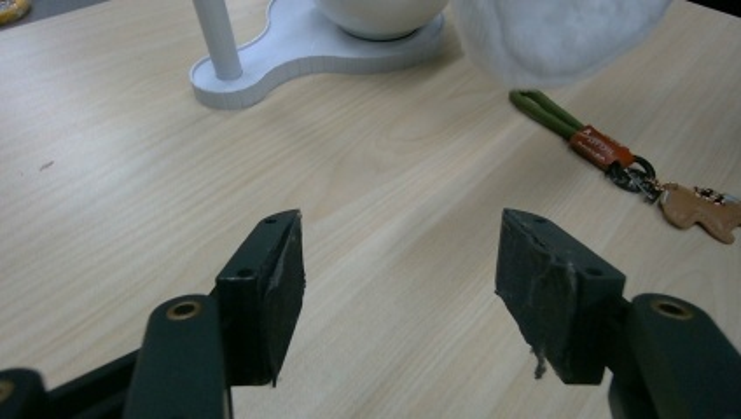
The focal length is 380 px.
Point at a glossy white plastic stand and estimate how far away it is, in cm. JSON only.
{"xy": [301, 46], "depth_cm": 31.4}
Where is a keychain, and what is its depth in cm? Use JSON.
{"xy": [692, 205], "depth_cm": 23.3}
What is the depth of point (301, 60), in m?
0.304
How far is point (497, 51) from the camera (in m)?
0.171
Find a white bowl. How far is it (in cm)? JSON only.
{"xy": [376, 20], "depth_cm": 29.0}
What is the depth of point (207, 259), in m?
0.203
